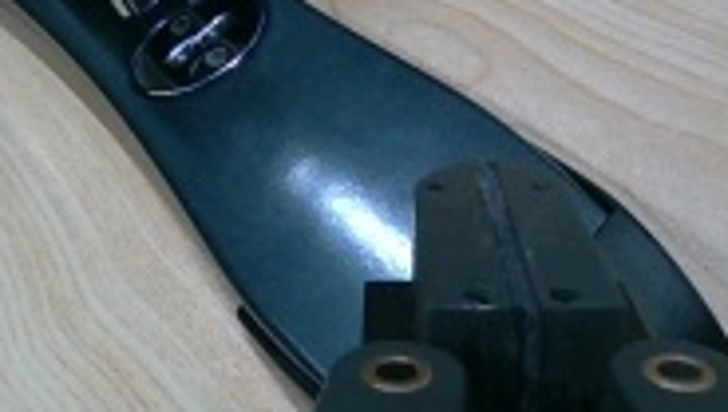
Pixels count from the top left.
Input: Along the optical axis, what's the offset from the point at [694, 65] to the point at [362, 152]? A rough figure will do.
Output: -0.02 meters
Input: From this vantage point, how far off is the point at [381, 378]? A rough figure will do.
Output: 0.07 meters
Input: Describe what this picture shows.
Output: A dark robot gripper with closed jaws is over a dark, glossy object, which looks like a stapler with an oval metal plate, lying on a light wood-grain surface.
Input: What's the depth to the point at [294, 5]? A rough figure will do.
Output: 0.16 meters
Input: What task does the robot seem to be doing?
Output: Possibly pressing or handling a stapler
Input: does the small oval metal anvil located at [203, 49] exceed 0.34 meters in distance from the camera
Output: no
